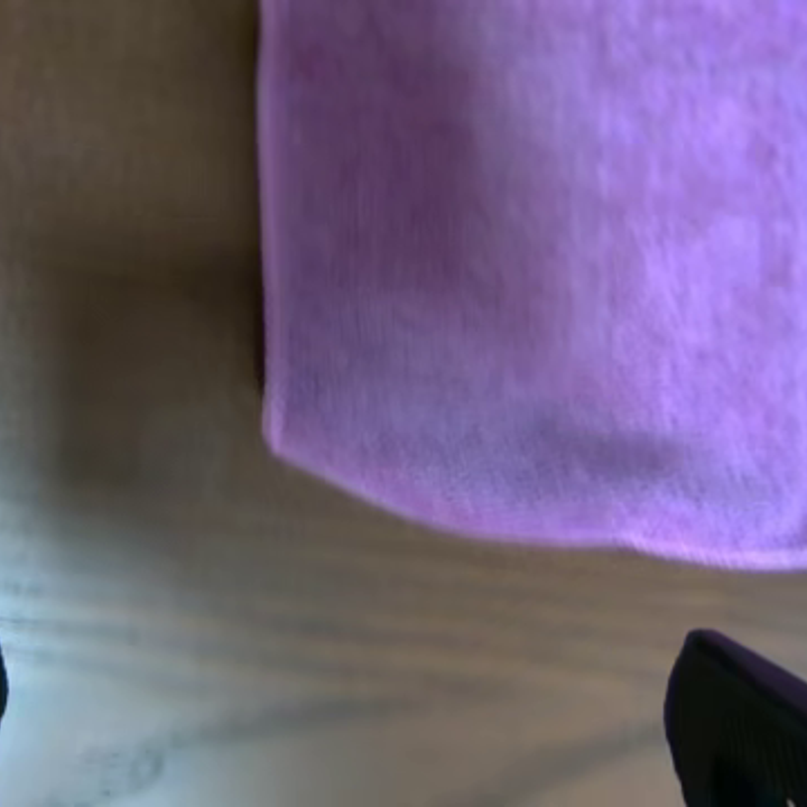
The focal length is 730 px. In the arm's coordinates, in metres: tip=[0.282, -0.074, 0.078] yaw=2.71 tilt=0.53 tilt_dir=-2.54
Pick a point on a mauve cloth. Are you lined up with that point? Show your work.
Mauve cloth: at (655, 216)
Going straight down, the gripper lands at: (223, 537)
Error right in the image ≈ 0.121 m
Error up in the image ≈ 0.088 m
Image right, in the arm's axes = (cos(yaw), sin(yaw)) = (cos(2.71), sin(2.71)) = (-0.908, 0.418)
Image up, in the arm's axes = (-sin(yaw), cos(yaw)) = (-0.418, -0.908)
Move = error right × image right + error up × image up = 0.121 × (-0.908, 0.418) + 0.088 × (-0.418, -0.908) = (-0.147, -0.029) m
Goal = tip + move = (0.282, -0.074) + (-0.147, -0.029) = (0.135, -0.103) m
Length of the move = √((-0.147)² + (-0.029)²) = 0.150 m
Lined up (within 0.02 m)? 0.150 ≥ 0.02, so no
